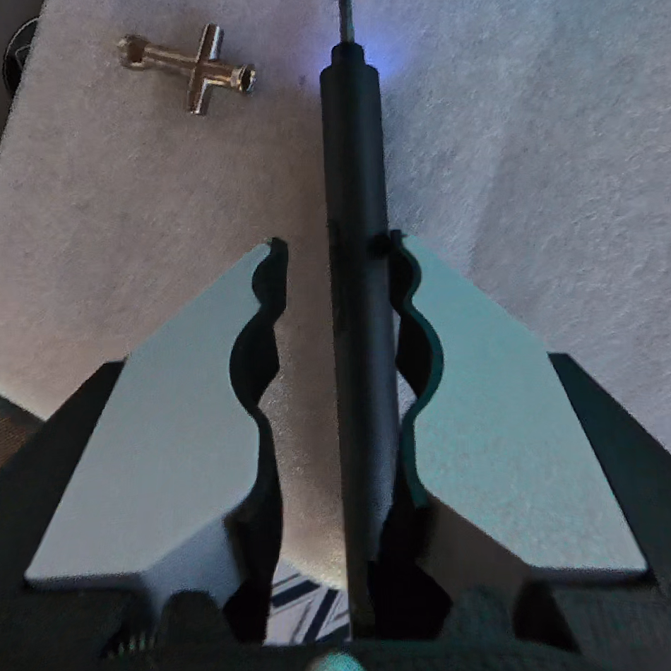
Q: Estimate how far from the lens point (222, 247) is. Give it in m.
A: Maybe 0.177 m.
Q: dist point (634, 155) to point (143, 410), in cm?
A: Close to 12.9 cm.
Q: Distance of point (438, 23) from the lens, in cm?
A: Looks like 15.2 cm.
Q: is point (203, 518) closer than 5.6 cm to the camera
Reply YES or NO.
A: NO
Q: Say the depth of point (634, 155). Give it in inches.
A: I'd say 5.4 in.
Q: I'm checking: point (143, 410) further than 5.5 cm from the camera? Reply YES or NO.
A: YES
